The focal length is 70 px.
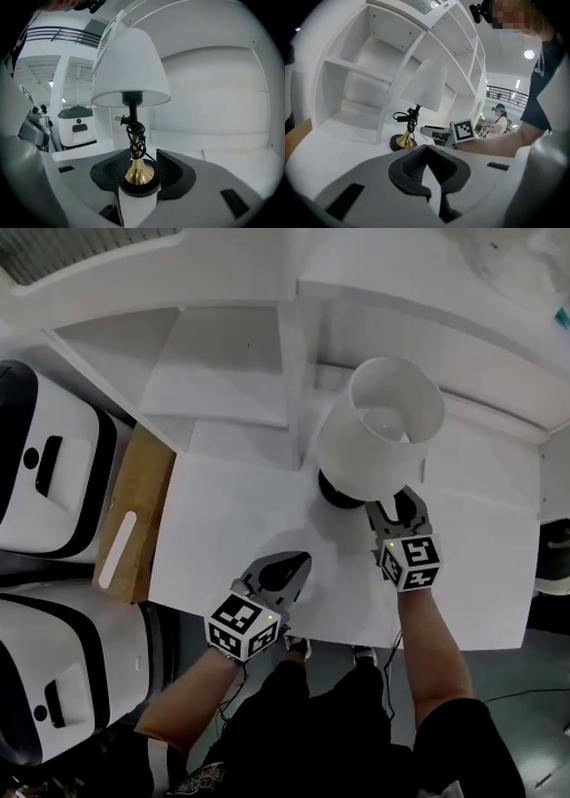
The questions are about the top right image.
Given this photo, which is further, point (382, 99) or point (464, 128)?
point (382, 99)

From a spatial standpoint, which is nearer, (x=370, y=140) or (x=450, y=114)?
(x=370, y=140)

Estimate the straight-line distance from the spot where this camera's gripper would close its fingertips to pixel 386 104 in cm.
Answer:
18.9

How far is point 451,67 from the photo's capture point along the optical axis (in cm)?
36.8

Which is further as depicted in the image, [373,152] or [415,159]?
[373,152]

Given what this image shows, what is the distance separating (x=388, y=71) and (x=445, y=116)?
72.6cm

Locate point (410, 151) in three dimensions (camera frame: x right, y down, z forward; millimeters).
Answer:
(-24, 51, 82)

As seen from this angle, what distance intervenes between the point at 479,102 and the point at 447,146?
1.783 metres

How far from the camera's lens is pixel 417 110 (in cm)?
27.2

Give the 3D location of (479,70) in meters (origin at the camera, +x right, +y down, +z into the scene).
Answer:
(0.590, -0.488, 0.569)

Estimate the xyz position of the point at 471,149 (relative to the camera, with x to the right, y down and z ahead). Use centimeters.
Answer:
(12.2, 10.1, 15.7)

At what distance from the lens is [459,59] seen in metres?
0.488

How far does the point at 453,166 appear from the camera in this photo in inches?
2.15

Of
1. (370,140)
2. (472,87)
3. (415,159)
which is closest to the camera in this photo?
(415,159)

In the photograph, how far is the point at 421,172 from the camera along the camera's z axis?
3.26 inches

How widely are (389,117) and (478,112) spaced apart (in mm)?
1951

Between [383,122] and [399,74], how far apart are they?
169 mm

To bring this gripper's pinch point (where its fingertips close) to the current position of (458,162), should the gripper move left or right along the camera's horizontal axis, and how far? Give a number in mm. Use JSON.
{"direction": "right", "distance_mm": 23}

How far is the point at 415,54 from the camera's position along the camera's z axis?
35.9cm

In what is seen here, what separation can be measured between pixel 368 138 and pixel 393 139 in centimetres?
11.0

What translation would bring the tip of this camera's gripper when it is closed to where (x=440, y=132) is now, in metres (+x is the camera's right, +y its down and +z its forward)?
(0.037, 0.011, 0.117)

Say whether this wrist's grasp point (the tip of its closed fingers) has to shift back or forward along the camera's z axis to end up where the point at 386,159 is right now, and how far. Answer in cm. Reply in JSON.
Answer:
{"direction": "back", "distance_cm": 5.1}

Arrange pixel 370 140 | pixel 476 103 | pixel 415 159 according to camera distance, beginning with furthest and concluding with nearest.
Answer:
pixel 476 103, pixel 370 140, pixel 415 159

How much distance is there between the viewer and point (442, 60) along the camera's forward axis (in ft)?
1.108

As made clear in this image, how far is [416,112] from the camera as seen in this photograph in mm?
269

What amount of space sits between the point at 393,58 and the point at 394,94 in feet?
0.815

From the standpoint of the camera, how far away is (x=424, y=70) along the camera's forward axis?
0.201 m
